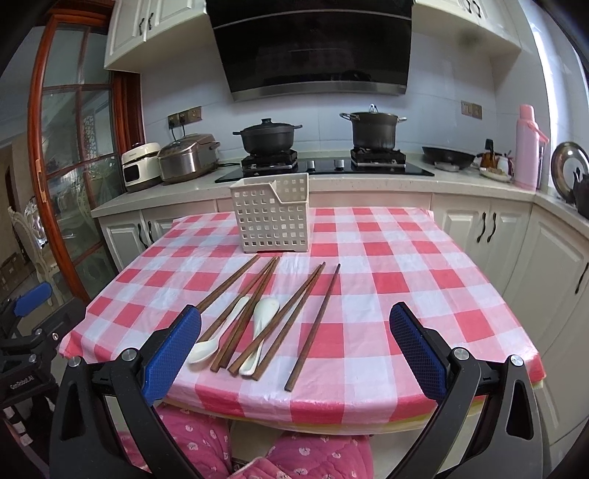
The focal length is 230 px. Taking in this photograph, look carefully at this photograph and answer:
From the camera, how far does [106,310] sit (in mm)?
322

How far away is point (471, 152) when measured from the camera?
1025 millimetres

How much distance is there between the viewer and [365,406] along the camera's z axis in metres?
0.183

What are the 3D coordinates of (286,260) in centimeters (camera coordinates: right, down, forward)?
(-1.8, 3.3, 44.5)

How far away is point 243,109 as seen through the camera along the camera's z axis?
1.101 meters

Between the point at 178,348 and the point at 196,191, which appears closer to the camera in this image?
the point at 178,348

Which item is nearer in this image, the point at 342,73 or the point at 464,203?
the point at 464,203

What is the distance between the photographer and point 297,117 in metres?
1.103

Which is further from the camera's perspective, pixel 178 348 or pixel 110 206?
pixel 110 206

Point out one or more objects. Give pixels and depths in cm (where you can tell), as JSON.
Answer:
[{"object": "chopsticks", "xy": [248, 317], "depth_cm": 30.7}, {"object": "hob", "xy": [324, 168], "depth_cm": 79.5}, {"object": "pink flask", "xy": [527, 147]}, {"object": "basket", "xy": [272, 221], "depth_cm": 44.2}]

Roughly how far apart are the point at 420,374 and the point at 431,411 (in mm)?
212

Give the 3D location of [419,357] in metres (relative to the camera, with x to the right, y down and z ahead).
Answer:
(0.050, 0.046, 0.073)

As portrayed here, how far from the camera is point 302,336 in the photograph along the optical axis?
0.276m

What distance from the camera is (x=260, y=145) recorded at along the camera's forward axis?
855 millimetres

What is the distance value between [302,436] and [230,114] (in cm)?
140.7

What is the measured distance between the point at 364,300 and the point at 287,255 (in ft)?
0.639

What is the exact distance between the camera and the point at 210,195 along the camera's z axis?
72.4 cm

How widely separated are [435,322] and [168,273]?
0.503m
